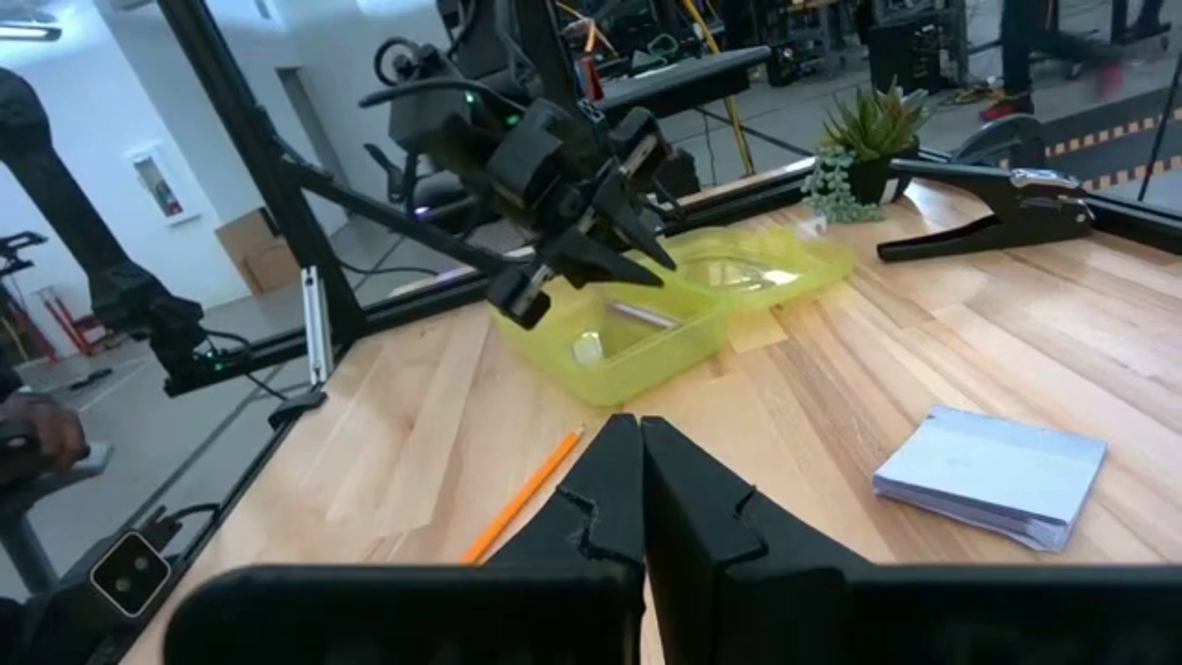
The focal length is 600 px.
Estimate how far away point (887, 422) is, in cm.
34.0
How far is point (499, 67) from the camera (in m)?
0.513
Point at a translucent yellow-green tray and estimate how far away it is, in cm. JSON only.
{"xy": [651, 351], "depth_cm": 42.9}
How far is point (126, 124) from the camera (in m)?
4.095
